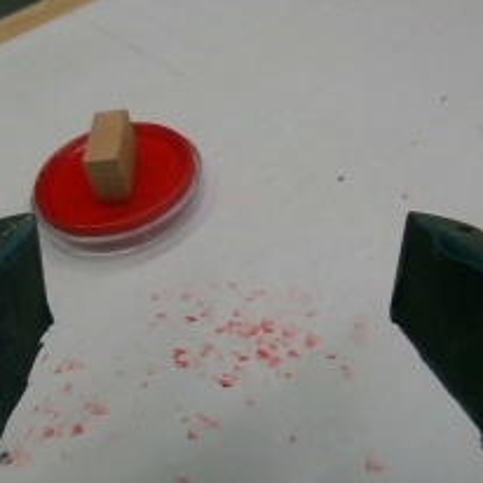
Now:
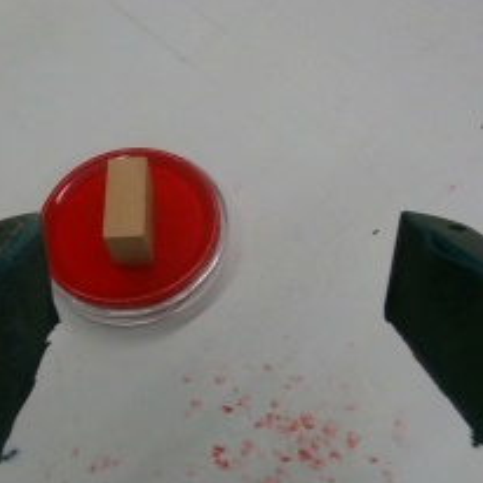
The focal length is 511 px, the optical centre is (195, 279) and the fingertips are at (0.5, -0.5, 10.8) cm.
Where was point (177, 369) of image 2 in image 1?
[146, 289]
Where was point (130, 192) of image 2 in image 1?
[110, 131]
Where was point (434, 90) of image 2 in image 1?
[398, 76]
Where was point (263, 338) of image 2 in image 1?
[230, 262]
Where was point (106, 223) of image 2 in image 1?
[87, 153]
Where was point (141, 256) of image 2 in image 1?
[120, 193]
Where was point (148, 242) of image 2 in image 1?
[126, 179]
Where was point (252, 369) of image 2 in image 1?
[217, 288]
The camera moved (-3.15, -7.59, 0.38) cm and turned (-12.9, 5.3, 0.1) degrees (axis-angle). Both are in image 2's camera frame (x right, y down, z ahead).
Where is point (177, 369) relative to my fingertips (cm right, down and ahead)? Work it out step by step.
Same point in image 1: (146, 289)
Lens distortion: small
Without the rotation = (146, 289) rotated by (12.9, -5.3, -0.1) degrees = (96, 172)
Shift in y = 172 - 369 = -197 px
Pixels from centre = 172 - 279 = -107 px
Depth = (focal length * move down - pixels from centre * move ahead) / shift = (511 * (-7.59) - (-107) * 0.38) / (-197) = (-3878.49 - (-40.66)) / (-197) = -3837.83 / (-197) = 19.5 cm
Right of the camera = (x - centre x) * depth / focal length = (177 - 195) * 19.5 / 511 = -0.7 cm
Down from the camera = (y - centre y) * depth / focal length = (369 - 279) * 19.5 / 511 = 3.4 cm
From the fingertips = (right, down, depth) - fingertips = (-0.7, 3.4, 19.5) - (0.5, -0.5, 10.8) = (-1.2, 3.9, 8.7) cm
Would closing now pinch that exact spot? no
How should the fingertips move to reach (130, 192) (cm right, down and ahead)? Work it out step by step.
Same point in image 1: (110, 131)
Lens distortion: small
Without the rotation = (110, 131) rotated by (12.9, -5.3, -0.1) degrees = (49, -10)
Shift in y = -10 - 192 = -202 px
Pixels from centre = -10 - 279 = -289 px
Depth = (focal length * move down - pixels from centre * move ahead) / shift = (511 * (-7.59) - (-289) * 0.38) / (-202) = (-3878.49 - (-109.82)) / (-202) = -3768.67 / (-202) = 18.7 cm
Right of the camera = (x - centre x) * depth / focal length = (130 - 195) * 18.7 / 511 = -2.4 cm
Down from the camera = (y - centre y) * depth / focal length = (192 - 279) * 18.7 / 511 = -3.2 cm
From the fingertips = (right, down, depth) - fingertips = (-2.4, -3.2, 18.7) - (0.5, -0.5, 10.8) = (-2.9, -2.7, 7.9) cm
Would closing now pinch that exact spot? no
